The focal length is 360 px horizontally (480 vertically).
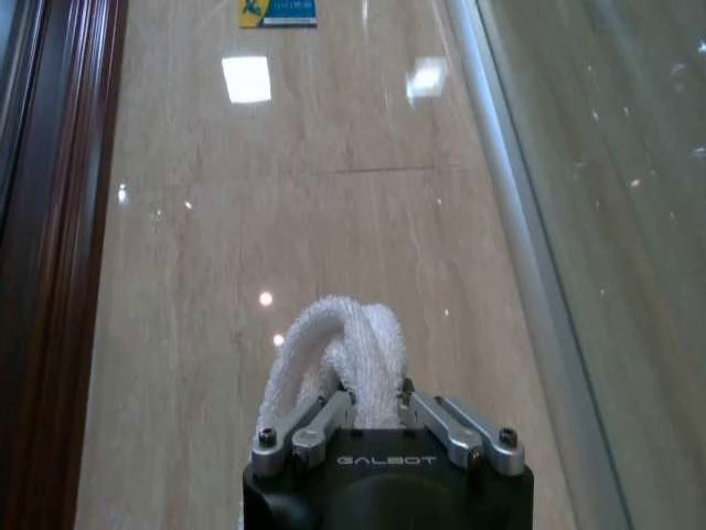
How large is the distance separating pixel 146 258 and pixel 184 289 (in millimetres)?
56

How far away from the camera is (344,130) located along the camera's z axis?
0.490m

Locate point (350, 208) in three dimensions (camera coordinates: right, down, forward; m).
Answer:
(-0.007, -0.060, 0.454)

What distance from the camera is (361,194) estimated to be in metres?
0.460

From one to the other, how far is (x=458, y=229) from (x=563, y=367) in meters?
0.166

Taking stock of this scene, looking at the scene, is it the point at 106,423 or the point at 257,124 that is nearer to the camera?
the point at 106,423

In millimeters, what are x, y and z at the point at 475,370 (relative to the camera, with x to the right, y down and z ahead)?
(134, 83, 400)

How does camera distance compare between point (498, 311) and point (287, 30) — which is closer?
point (498, 311)

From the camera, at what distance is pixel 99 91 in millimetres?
467

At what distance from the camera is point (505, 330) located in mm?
417

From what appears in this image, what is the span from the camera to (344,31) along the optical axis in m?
0.548

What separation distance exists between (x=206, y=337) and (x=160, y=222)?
12.7 centimetres

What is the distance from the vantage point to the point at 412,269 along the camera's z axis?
1.418ft

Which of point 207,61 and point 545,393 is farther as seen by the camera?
point 207,61

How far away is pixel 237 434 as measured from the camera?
14.29 inches

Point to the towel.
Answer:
(337,358)

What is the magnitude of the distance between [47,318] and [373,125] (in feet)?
1.353

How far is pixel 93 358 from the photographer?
37.7 centimetres
